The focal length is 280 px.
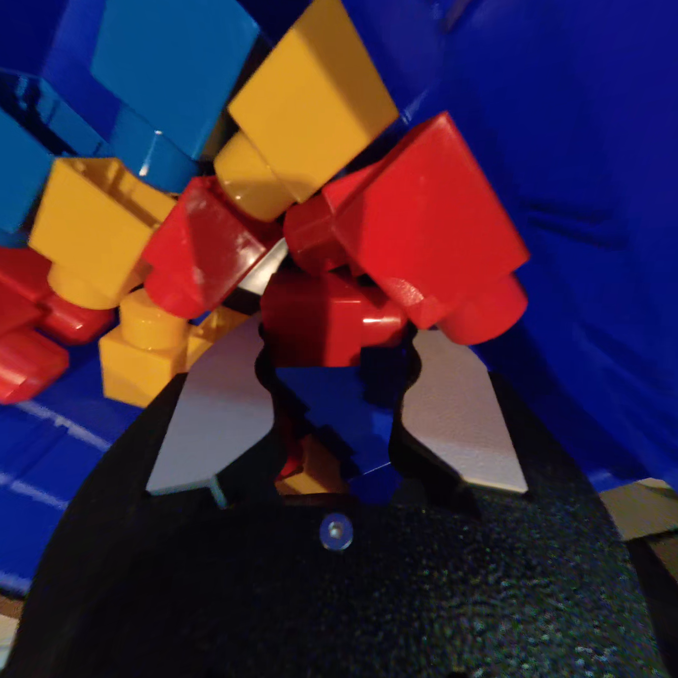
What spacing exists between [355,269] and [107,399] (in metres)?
0.145

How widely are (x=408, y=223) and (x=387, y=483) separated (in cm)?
19.6

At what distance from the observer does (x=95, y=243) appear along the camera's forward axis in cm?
10.2

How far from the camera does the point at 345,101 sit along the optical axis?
78mm

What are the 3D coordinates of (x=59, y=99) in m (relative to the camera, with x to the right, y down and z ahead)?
(-0.102, -0.088, 0.104)

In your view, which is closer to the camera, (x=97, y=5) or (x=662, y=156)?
(x=662, y=156)

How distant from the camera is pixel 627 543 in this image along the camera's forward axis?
20.61 inches

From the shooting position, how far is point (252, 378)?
0.088 metres

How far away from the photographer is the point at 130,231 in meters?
0.100

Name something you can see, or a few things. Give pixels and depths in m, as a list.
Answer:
- dark red mega block [330,319]: 0.110 m
- blue bin [572,154]: 0.049 m

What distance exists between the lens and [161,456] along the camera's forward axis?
0.216ft

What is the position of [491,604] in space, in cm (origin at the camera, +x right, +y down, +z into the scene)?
(2.3, 3.9, 4.2)

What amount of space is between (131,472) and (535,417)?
10.2 cm

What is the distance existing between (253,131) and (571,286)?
10.0cm

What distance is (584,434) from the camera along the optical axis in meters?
0.146

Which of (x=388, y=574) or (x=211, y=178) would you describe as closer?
(x=388, y=574)

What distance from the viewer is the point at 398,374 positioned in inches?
6.65

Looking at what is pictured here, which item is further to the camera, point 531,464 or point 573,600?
point 531,464
